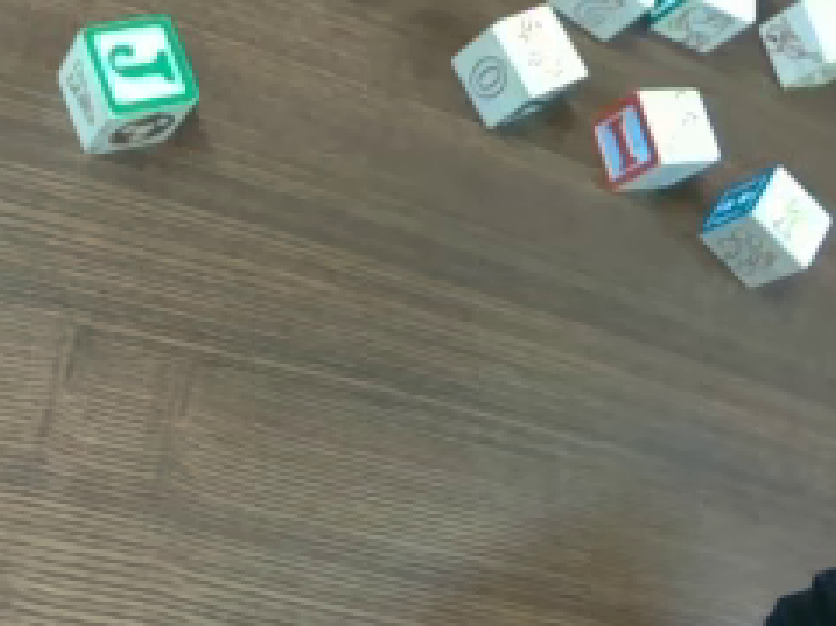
**Question:** How much is the width of the green-faced cube at <127, 71> in millimeters? Roughly is fine.
**Answer:** 38 mm

